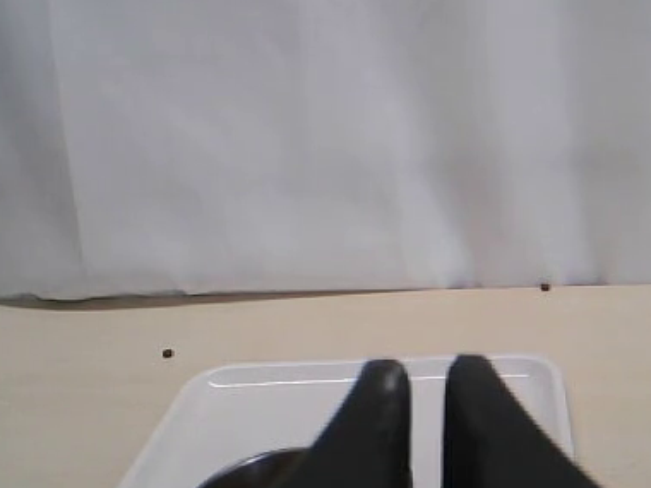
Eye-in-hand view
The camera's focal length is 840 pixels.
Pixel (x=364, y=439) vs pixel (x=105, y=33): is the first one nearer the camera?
Yes.
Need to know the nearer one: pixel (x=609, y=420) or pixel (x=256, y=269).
Pixel (x=609, y=420).
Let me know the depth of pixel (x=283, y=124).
27.3 inches.
